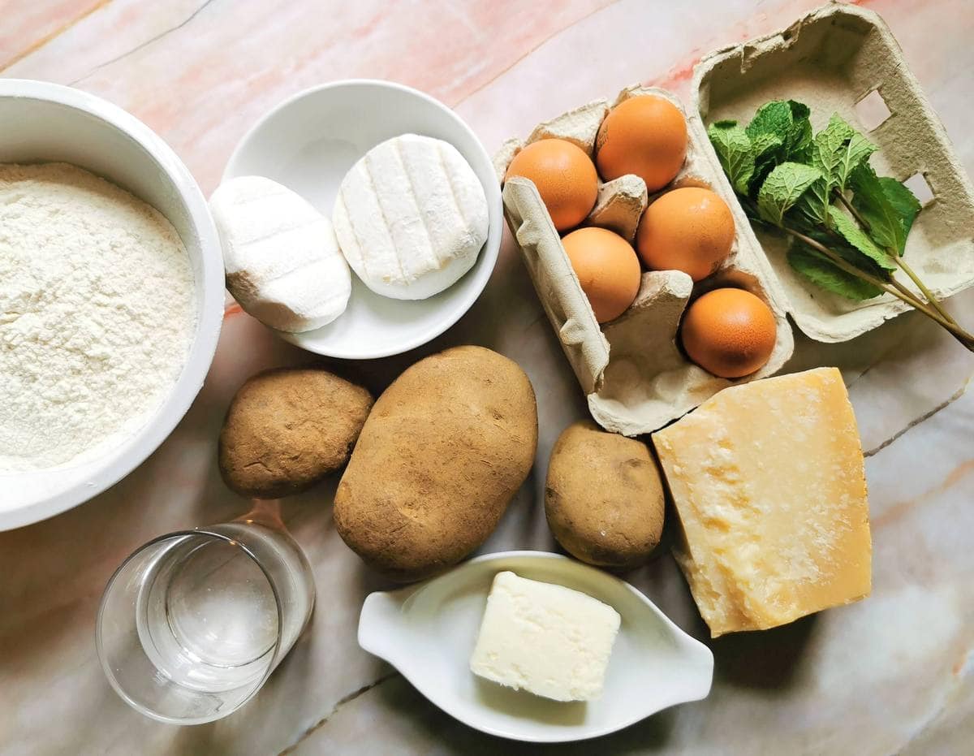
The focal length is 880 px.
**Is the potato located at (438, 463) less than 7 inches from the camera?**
No

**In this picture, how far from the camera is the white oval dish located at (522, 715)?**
16.5 inches

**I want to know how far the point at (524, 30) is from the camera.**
18.1 inches

